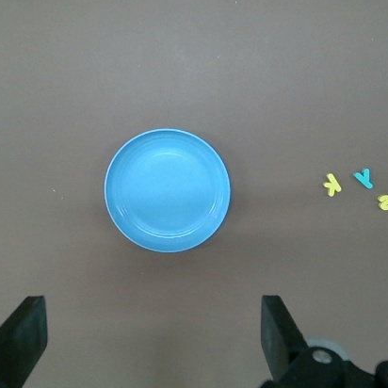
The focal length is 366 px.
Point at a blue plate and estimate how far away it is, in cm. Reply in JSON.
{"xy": [167, 189], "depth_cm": 59.2}
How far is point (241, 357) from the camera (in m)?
0.63
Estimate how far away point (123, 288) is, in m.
0.62
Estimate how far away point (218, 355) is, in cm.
62.9
